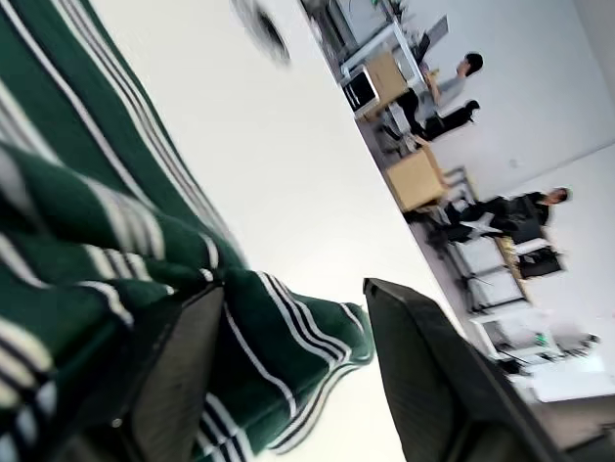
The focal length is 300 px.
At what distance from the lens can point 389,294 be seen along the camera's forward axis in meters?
0.080

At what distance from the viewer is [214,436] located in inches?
3.14

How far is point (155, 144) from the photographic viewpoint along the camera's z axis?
4.91 inches

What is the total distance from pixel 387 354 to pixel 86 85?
0.441 ft

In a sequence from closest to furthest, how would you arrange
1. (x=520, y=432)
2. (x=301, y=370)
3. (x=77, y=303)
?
(x=520, y=432), (x=77, y=303), (x=301, y=370)

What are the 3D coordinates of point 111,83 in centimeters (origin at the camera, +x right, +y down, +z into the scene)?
(-7.5, -5.6, 11.8)

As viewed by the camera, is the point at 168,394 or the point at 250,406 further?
the point at 250,406

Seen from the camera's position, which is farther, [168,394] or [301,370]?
[301,370]

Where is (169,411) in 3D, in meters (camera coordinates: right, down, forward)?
(-0.030, 0.039, 0.061)

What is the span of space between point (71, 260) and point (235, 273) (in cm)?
4.5

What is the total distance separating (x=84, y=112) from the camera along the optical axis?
0.103 meters

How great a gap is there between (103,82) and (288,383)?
127mm

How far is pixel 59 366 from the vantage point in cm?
5.8

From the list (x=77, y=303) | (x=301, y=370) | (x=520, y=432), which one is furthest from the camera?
(x=301, y=370)

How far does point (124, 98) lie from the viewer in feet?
0.397

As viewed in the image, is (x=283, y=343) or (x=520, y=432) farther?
(x=283, y=343)

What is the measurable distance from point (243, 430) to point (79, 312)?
5.4 centimetres

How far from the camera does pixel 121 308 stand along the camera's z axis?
0.070 metres

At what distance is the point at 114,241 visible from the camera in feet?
0.281

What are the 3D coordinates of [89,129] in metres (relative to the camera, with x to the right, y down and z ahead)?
(-0.073, -0.034, 0.101)

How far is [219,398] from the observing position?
8.4 cm
